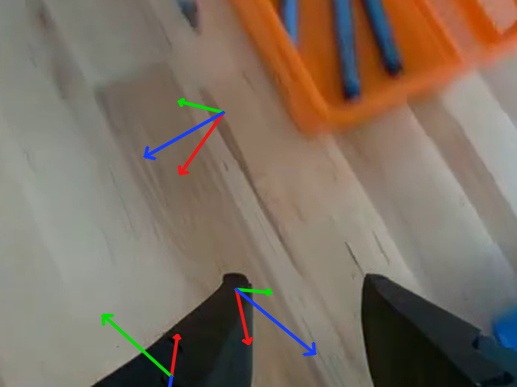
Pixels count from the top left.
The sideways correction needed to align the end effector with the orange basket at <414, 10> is 2.5in to the right.
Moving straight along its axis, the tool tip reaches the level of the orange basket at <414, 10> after 6.7in.
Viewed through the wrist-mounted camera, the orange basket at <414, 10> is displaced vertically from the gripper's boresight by 2.6in up.
